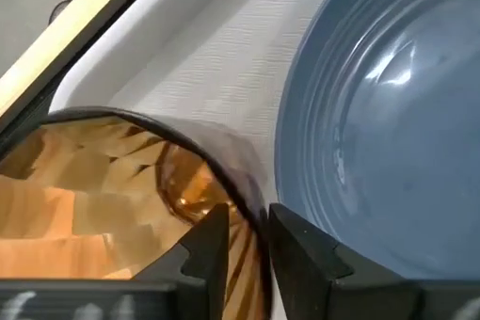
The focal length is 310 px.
Operator: How far in the gripper's pointing direction does the plate at pixel (410, 135) lie beyond the fingertips?
Robot: 7.1 cm
Operator: What translation, sideways and vertical only, points the jaws at the plate at pixel (410, 135)?
Robot: 9.5 cm to the right, 1.3 cm up
